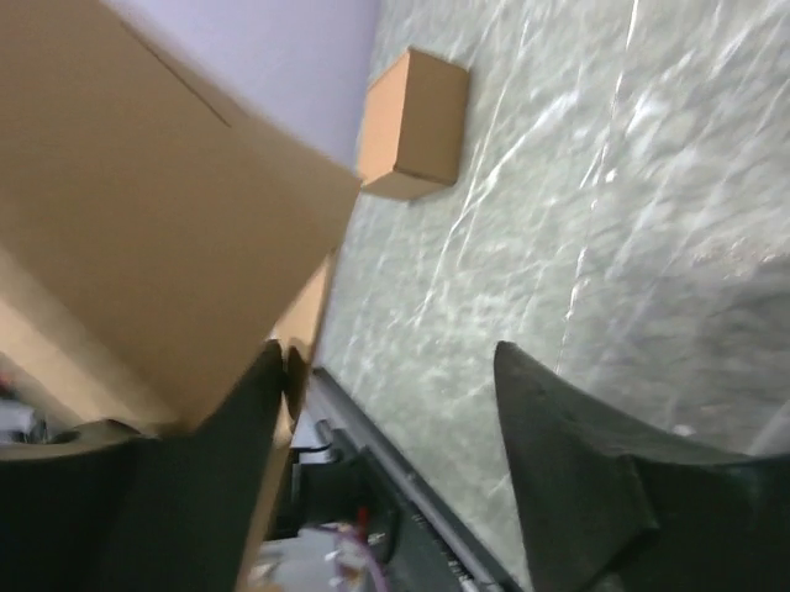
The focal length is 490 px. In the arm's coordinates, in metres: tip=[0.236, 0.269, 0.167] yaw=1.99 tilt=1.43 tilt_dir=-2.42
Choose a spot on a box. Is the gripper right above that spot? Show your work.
Box: pixel (415, 107)
Spot straight below the gripper: (716, 389)
Offset right in the image ≈ -0.168 m
Offset up in the image ≈ 0.264 m
Image right, in the arm's axes = (cos(yaw), sin(yaw)) = (cos(1.99), sin(1.99)) = (-0.407, 0.913)
Image up, in the arm's axes = (-sin(yaw), cos(yaw)) = (-0.913, -0.407)
Move = offset right × image right + offset up × image up = -0.168 × (-0.407, 0.913) + 0.264 × (-0.913, -0.407) = (-0.173, -0.261) m
Goal = tip + move = (0.236, 0.269) + (-0.173, -0.261) = (0.063, 0.008) m
Length of the move = √((-0.173)² + (-0.261)²) = 0.313 m
Lined up (within 0.02 m)? 0.313 ≥ 0.02, so no
